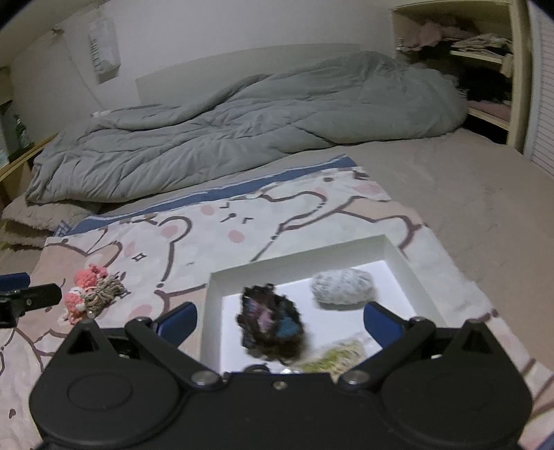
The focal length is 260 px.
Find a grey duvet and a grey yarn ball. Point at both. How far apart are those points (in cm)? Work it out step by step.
Grey duvet: pixel (130, 153), depth ≈ 74.3 cm
Grey yarn ball: pixel (343, 286), depth ≈ 31.0 cm
Offset across the image ≈ 70.2 cm
Depth offset = 74.3 − 31.0 = 43.3 cm
Total distance = √(offset across the image² + depth offset²) = √(70.2² + 43.3²) = 82.5 cm
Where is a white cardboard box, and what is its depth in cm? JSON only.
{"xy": [401, 293], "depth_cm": 32.6}
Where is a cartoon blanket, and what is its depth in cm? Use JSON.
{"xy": [164, 255], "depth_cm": 48.1}
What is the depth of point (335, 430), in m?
0.04
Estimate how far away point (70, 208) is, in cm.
64.9
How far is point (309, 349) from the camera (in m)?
0.29
